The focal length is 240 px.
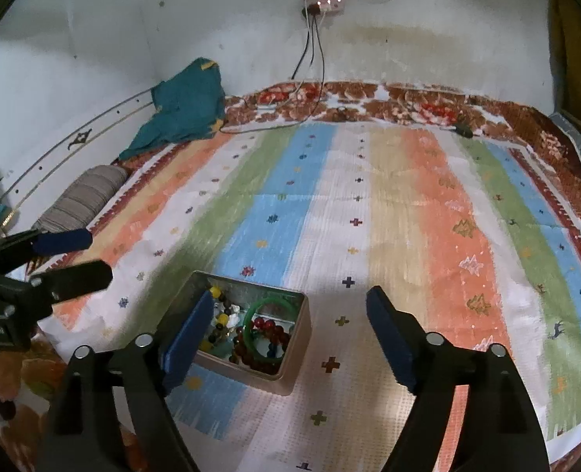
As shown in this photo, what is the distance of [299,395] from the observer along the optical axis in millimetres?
202

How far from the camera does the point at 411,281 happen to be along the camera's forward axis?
0.28 m

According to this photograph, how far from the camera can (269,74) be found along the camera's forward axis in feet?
3.03

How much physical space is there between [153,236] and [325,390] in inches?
16.11

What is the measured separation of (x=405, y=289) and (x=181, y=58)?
55.08 inches

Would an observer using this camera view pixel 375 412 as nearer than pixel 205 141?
Yes

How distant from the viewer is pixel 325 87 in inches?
34.38

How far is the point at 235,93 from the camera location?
3.377 ft

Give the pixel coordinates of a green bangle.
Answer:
(268, 327)

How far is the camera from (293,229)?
388 mm

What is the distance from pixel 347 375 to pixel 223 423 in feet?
0.45

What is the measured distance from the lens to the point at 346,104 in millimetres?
785

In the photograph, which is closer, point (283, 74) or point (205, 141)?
point (205, 141)

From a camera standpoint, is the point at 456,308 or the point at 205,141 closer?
the point at 456,308

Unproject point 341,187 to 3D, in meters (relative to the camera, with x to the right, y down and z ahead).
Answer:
(0.097, -0.091, 0.445)

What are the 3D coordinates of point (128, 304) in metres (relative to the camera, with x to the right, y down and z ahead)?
(-0.257, 0.110, 0.308)

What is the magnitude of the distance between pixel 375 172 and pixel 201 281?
39.3cm

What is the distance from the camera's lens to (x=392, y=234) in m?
0.34
